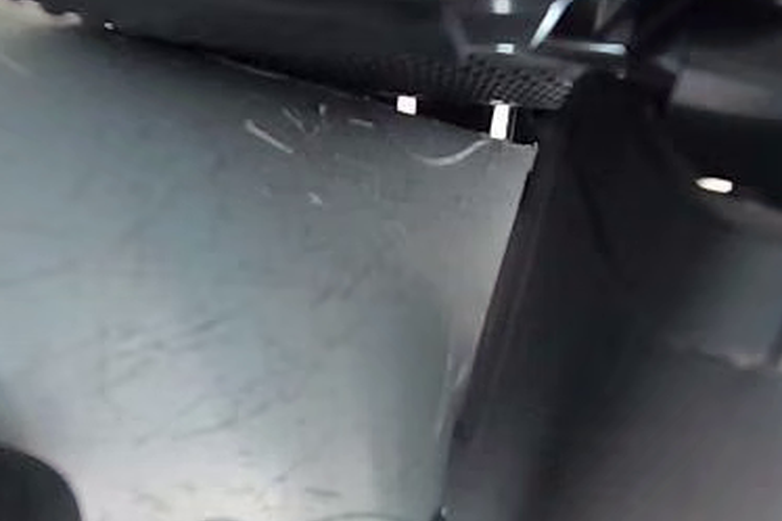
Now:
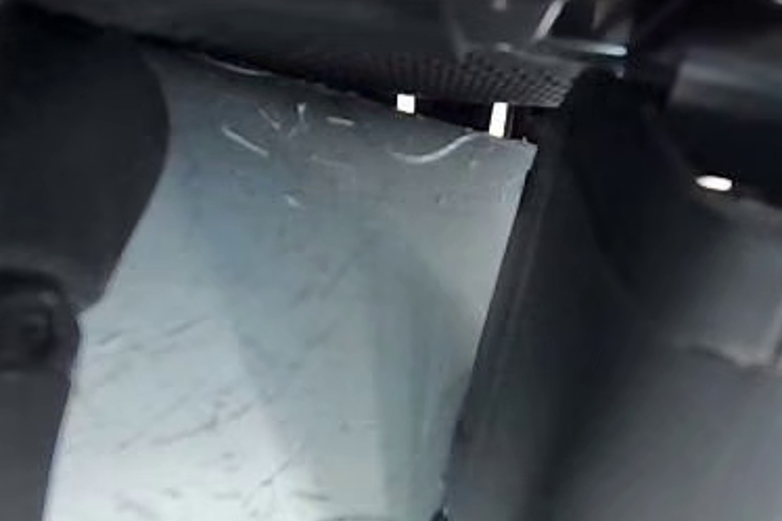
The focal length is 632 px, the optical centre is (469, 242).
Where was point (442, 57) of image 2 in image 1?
on the gripper
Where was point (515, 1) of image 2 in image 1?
on the gripper
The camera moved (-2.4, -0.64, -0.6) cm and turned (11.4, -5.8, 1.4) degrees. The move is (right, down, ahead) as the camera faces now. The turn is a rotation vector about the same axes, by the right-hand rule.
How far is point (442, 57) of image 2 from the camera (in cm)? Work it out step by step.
In image 1: it moves with the camera, so can't triangulate
Depth by eye ≈ 6.7 cm
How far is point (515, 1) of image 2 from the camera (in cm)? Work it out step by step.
In image 1: it moves with the camera, so can't triangulate
Depth by eye ≈ 5.4 cm
